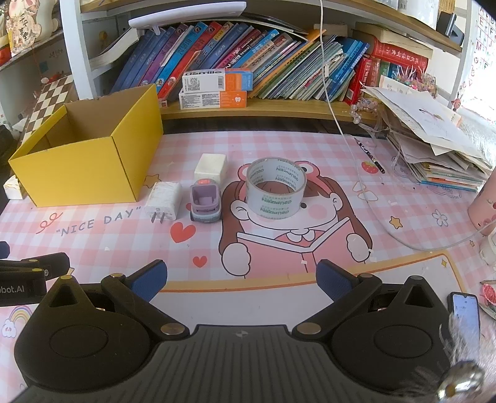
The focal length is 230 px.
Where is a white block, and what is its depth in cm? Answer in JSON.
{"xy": [211, 167], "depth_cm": 33.9}
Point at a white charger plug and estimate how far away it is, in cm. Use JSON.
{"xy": [163, 201], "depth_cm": 29.4}
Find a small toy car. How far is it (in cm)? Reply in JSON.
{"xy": [205, 206], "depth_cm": 28.0}
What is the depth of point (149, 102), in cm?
36.3
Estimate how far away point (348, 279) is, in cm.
9.2
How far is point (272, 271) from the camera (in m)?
0.26
